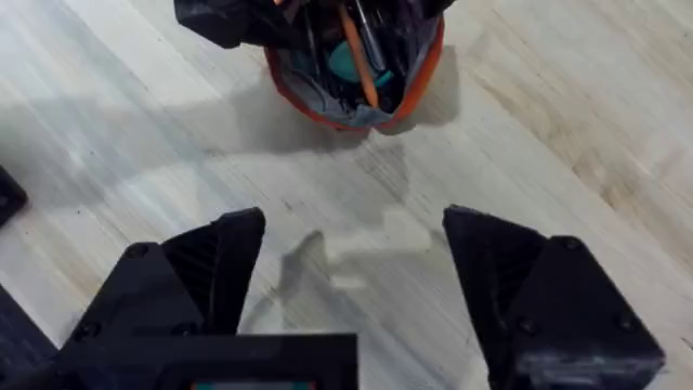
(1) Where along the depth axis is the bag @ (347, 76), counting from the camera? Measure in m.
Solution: 0.352 m.
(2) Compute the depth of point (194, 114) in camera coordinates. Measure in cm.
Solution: 38.0 cm.
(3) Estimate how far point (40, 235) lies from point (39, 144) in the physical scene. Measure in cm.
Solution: 8.7 cm.
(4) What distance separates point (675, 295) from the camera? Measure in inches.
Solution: 14.0 in.
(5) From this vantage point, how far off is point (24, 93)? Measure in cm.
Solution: 38.4 cm.
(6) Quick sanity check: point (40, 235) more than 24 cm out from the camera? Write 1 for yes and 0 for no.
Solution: 1
